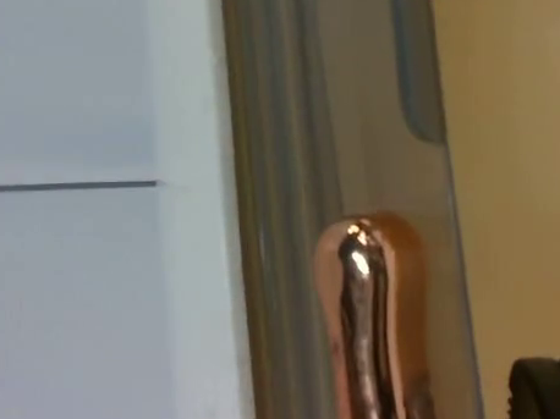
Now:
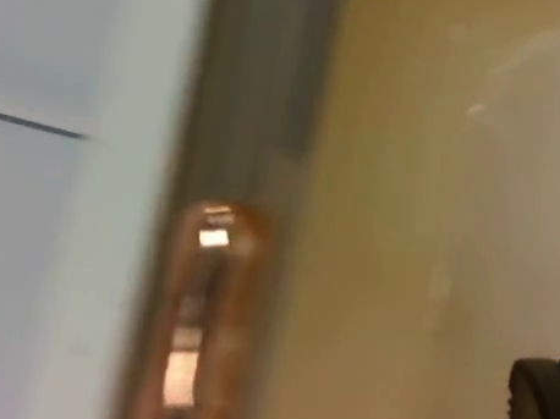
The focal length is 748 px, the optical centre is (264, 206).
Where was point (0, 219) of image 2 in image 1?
[131, 285]
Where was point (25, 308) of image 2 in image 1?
[178, 364]
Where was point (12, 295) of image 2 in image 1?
[163, 354]
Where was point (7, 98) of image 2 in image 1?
[106, 169]
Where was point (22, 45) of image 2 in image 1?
[105, 116]
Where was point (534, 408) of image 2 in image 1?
on the gripper
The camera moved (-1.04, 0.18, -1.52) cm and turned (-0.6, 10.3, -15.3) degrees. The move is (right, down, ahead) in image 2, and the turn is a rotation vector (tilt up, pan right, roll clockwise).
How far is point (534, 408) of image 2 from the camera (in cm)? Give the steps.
Match in image 1: it moves with the camera, so can't triangulate
Depth by eye ≈ 13.3 cm
